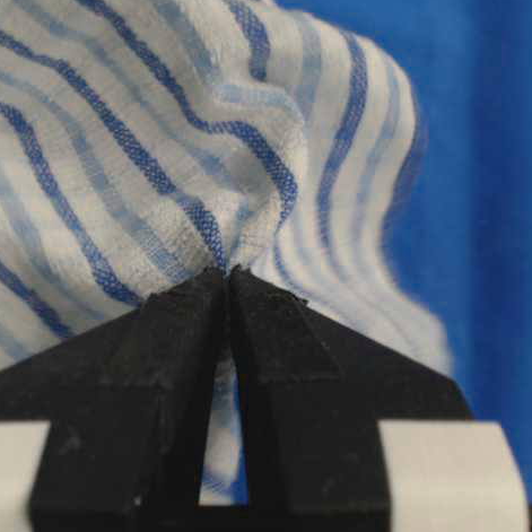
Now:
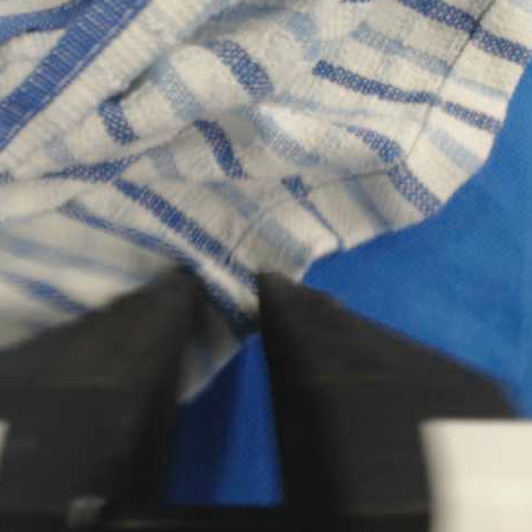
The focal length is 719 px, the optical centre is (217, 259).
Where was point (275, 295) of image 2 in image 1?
on the gripper
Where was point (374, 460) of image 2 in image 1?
on the gripper
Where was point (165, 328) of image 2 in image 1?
on the gripper
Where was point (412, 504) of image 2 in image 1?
on the gripper
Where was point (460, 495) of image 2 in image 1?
on the gripper
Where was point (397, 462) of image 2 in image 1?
on the gripper
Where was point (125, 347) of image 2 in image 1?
on the gripper
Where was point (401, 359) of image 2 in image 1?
on the gripper
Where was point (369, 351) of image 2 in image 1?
on the gripper
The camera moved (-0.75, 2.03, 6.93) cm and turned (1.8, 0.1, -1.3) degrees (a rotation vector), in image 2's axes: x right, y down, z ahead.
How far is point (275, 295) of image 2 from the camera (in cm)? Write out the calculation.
Same point in image 1: it moves with the camera, so can't triangulate
Depth ≈ 13.9 cm
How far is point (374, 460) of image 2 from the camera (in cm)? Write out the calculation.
Same point in image 1: it moves with the camera, so can't triangulate
Depth ≈ 8.7 cm
